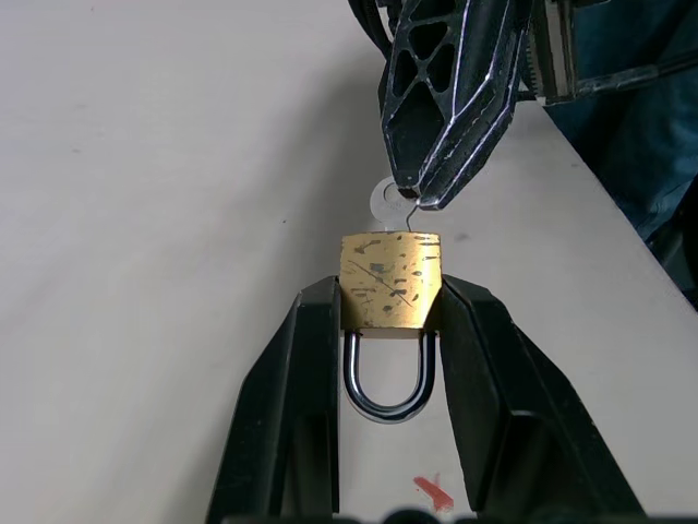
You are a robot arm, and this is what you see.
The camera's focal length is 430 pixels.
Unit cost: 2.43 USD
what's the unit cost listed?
The listed unit cost is 2.43 USD.
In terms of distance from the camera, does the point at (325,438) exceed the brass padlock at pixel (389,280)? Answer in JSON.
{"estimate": false}
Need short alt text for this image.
Robot grippers holding a padlock and key
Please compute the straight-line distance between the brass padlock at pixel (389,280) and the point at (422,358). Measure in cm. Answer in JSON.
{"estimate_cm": 1.8}
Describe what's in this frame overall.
Two black gripper jaws hold a scuffed brass padlock with its silver shackle pointing toward the camera side, over a pale work surface. Another black gripper or tool reaches in from the top and holds a key at the lock. There's a small red mark on the surface near the bottom and dark blue fabric at the upper right.
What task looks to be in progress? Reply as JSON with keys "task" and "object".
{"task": "using a key in a lock", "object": "padlock"}
